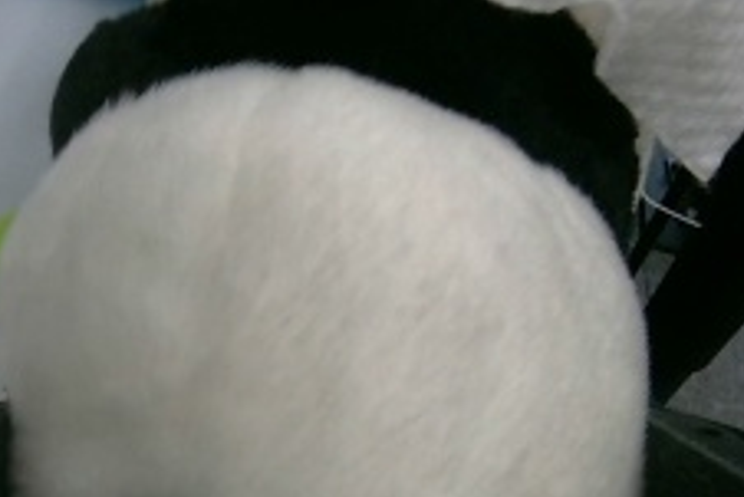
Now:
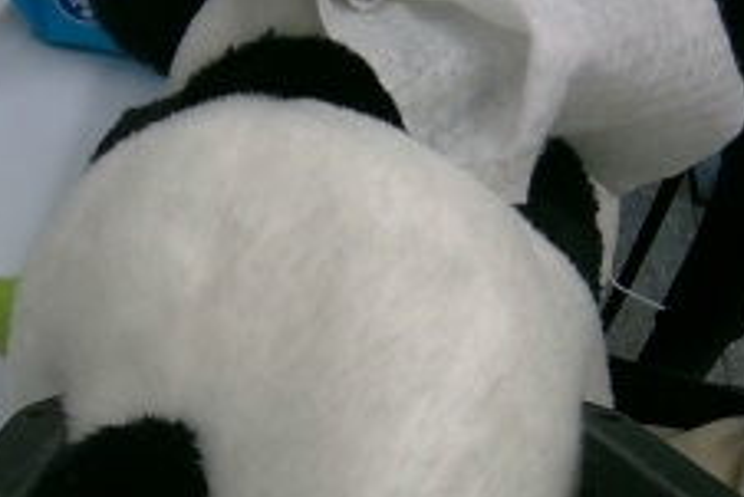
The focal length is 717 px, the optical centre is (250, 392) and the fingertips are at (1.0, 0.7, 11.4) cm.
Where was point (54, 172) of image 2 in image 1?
[3, 86]
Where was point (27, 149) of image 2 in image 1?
out of view
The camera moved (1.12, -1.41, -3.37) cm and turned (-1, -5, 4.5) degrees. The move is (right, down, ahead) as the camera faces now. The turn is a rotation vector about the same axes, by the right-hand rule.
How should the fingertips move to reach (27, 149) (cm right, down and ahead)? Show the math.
In image 1: out of view, so can't triangulate
Depth by eye ≈ 30.6 cm
Right of the camera = (x - centre x) × depth / focal length = (27 - 250) × 30.6 / 717 = -9.5 cm
Down from the camera = (y - centre y) × depth / focal length = (149 - 392) × 30.6 / 717 = -10.4 cm
From the fingertips = (right, down, depth) - fingertips = (-9.5, -10.4, 30.6) - (1.0, 0.7, 11.4) = (-10.5, -11.1, 19.2) cm
If I closed now, would that point be between the fingertips? no
